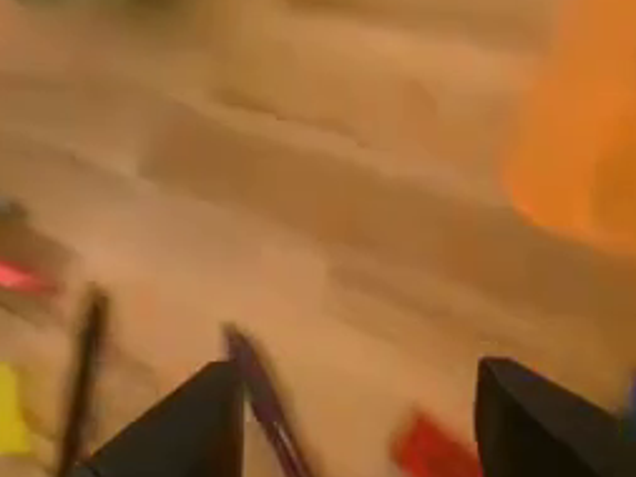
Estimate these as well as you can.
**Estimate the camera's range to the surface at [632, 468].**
The surface at [632, 468] sits about 2.9in away.

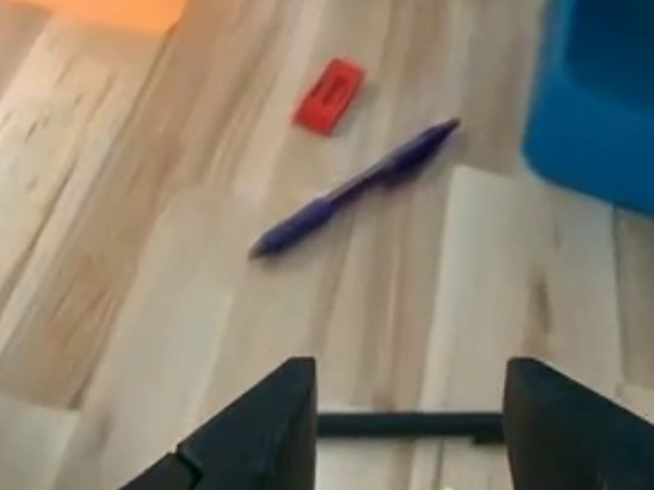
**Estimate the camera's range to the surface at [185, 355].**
The surface at [185, 355] sits about 12.3in away.

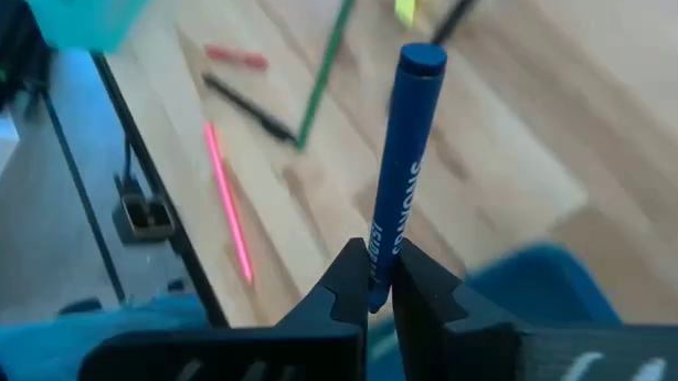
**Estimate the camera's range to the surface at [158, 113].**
The surface at [158, 113] sits about 16.5in away.

